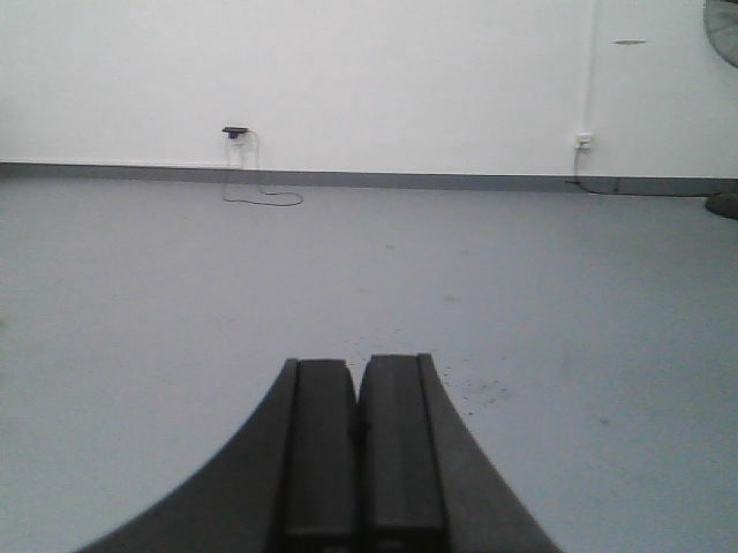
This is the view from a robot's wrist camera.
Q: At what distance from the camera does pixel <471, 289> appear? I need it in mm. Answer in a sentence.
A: The depth of pixel <471, 289> is 2221mm.
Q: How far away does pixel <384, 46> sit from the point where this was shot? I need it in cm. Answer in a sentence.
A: Pixel <384, 46> has a depth from the camera of 331.3cm.
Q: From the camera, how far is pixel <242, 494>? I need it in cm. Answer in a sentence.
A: Seen from the camera, pixel <242, 494> lies at a depth of 9.5cm.
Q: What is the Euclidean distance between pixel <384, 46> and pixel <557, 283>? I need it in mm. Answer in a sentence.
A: The estimated distance from pixel <557, 283> to pixel <384, 46> is 1802mm.
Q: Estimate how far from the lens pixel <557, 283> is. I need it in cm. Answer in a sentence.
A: In camera coordinates, pixel <557, 283> has a depth of 224.2cm.
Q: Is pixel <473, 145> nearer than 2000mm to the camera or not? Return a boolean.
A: False
